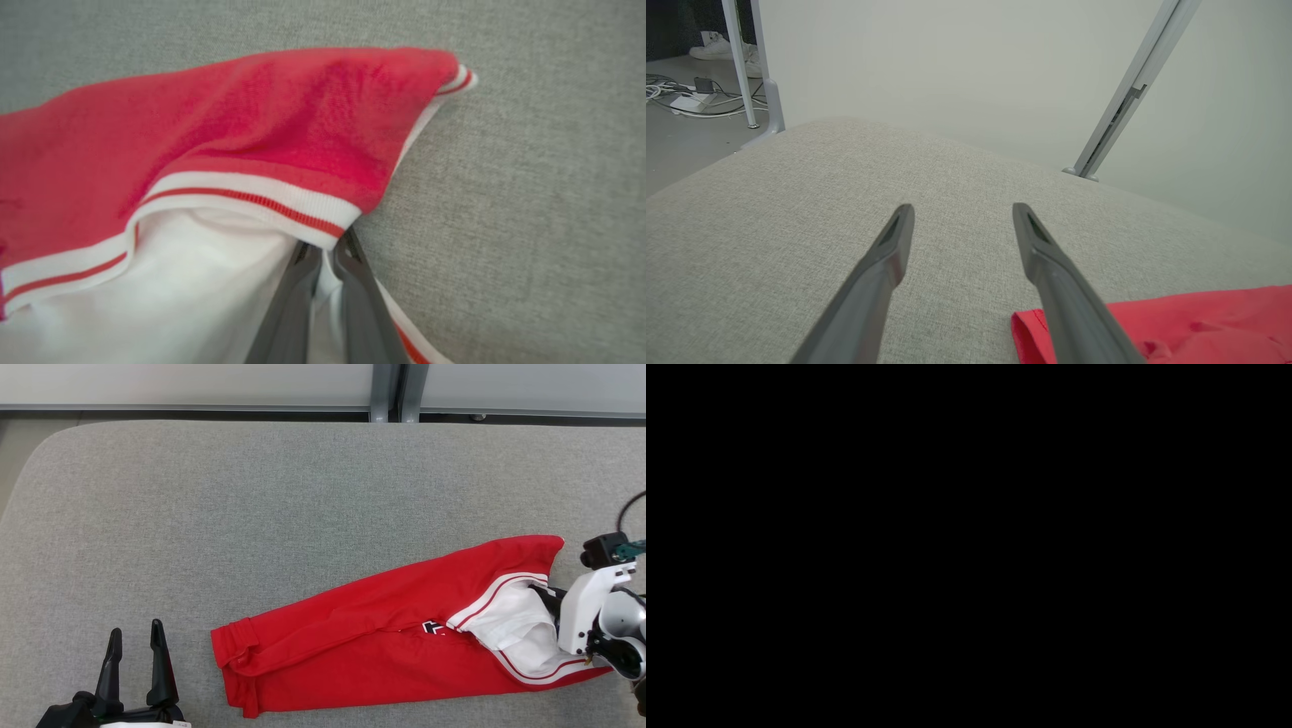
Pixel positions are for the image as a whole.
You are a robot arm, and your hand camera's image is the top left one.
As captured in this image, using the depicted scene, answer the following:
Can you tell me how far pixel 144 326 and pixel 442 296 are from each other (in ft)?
0.35

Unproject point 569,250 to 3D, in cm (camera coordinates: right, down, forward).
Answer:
(7.9, 2.2, 7.8)

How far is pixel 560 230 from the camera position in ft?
0.26

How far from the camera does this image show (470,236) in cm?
8.3

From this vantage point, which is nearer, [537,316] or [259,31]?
[537,316]

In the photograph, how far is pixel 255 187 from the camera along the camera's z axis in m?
0.08

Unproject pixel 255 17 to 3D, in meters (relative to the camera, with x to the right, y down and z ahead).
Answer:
(-0.031, -0.075, 0.113)

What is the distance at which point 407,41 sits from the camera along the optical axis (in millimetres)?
100

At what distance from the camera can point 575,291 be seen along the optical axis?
0.248ft

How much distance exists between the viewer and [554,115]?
0.287 ft

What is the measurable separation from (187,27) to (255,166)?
8.6cm

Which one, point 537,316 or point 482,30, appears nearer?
point 537,316

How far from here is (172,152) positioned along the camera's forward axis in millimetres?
95

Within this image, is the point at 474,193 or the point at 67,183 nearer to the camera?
the point at 474,193

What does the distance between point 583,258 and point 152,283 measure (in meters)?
0.15

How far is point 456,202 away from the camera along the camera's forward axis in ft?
0.28

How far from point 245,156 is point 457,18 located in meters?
0.10
